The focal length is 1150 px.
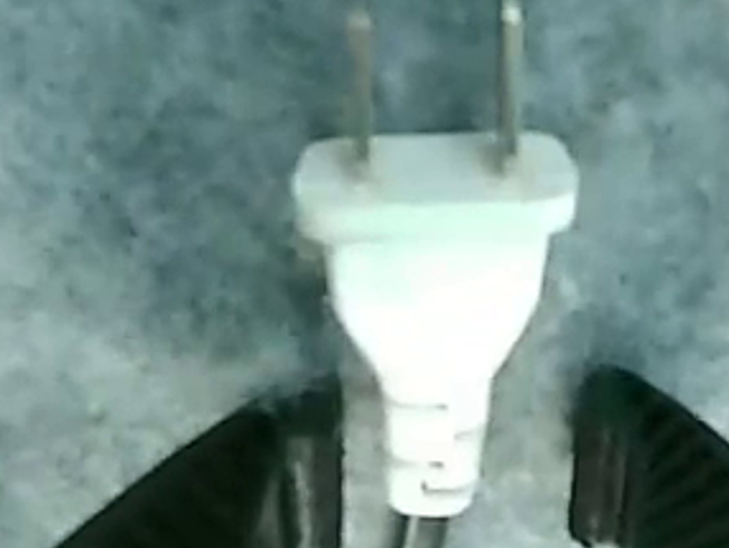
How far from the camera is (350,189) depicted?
0.302 feet

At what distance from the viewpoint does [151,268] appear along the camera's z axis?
102 mm

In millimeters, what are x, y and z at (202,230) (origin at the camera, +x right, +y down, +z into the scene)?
(-14, -4, 99)

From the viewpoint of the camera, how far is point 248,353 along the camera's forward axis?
10.5 cm

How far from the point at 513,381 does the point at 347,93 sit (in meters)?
0.031

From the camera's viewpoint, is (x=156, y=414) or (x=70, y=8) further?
(x=156, y=414)

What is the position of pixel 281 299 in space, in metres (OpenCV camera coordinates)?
(-0.007, 0.002, 0.102)

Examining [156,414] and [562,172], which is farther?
[156,414]

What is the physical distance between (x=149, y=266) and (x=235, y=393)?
15 mm

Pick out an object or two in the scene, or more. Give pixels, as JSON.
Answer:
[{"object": "white two-prong plug", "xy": [437, 230]}]

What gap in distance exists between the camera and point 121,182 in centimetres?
9.7

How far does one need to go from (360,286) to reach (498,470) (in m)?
0.025

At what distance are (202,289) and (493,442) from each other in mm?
30

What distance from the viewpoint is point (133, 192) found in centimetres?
9.8

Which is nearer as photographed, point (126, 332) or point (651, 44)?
point (651, 44)

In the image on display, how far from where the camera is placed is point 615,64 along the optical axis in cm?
8.5

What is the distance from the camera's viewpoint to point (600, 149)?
0.293 ft

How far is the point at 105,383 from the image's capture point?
0.109 metres
